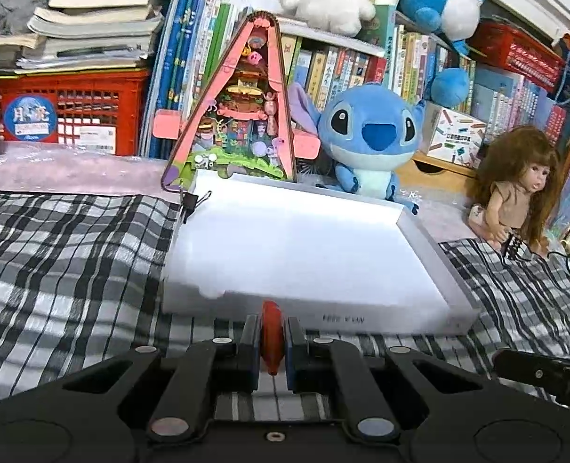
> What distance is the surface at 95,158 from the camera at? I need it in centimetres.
45 cm, roughly.
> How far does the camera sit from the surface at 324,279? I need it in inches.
Estimated at 14 in.
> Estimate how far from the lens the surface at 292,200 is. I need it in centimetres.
Estimated at 46 cm.
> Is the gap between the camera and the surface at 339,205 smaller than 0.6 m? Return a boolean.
True
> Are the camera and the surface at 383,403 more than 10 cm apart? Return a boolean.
False
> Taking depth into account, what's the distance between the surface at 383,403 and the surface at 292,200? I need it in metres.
That's roughly 0.40 m.
